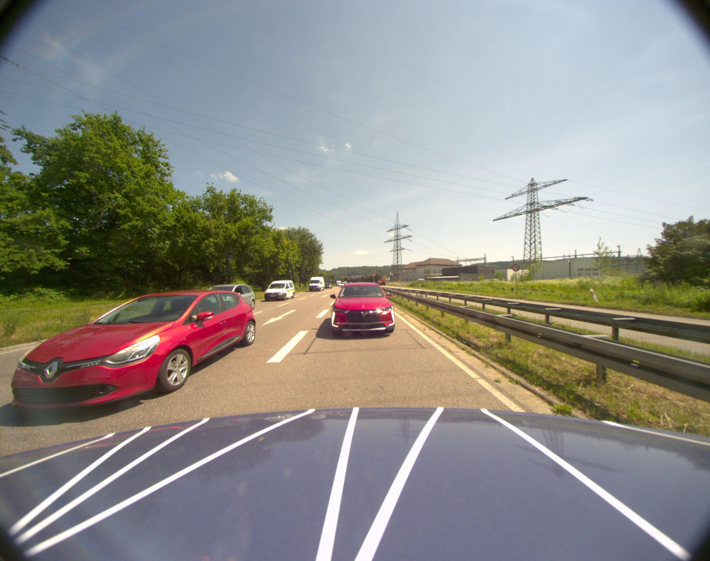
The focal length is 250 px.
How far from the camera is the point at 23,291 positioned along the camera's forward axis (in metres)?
15.6

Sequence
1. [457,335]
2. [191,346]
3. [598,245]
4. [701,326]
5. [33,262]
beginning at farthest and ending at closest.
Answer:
[598,245]
[33,262]
[701,326]
[457,335]
[191,346]

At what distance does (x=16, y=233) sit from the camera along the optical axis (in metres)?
14.8

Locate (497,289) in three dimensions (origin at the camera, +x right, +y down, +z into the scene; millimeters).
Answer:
(19674, 892, 34725)

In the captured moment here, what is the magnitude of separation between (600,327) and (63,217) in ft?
89.4

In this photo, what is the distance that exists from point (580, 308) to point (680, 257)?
9.81 m

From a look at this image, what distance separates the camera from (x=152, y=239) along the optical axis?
65.0ft

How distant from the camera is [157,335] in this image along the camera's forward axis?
371 cm

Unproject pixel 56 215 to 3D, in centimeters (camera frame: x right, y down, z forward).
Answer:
(-1897, -423, 1574)

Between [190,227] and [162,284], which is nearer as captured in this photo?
[190,227]

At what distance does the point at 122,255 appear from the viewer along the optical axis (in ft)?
69.3

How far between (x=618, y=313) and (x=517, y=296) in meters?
11.3

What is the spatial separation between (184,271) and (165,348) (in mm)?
31628

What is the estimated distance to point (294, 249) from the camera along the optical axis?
143 feet

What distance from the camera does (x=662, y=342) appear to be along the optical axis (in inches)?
193

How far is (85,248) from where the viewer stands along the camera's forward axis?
17021 millimetres

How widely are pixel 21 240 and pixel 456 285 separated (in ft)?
161

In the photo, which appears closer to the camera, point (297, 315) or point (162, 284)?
point (297, 315)

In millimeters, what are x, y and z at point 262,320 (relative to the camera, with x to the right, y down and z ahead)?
(-4276, 1677, 11295)

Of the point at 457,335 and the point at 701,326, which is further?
the point at 701,326

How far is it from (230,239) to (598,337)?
27450mm

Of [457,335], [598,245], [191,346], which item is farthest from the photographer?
[598,245]

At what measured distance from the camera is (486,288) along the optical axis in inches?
1362
